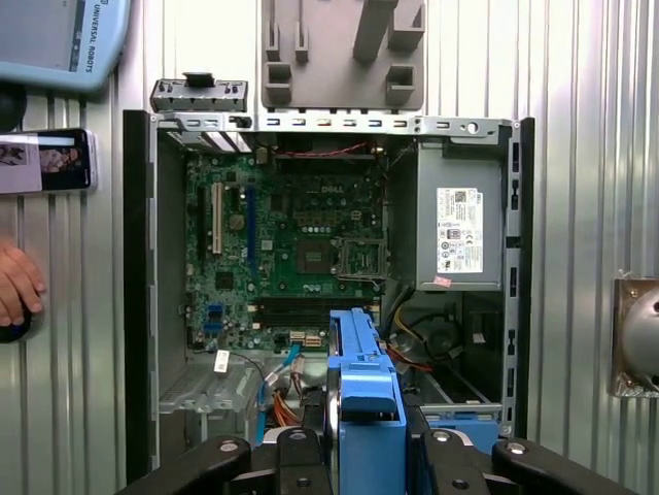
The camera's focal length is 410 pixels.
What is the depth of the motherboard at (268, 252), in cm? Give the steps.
Real size ≈ 24.5 cm
Opposite edges: (186, 252), (386, 252)
Size in pixels = 386 - 186 = 200 px
Distance = focal length × real size / size in pixels = 410 × 24.5 / 200 = 50.2 cm
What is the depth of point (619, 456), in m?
0.55
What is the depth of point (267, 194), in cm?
50.6
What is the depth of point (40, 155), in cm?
50.0
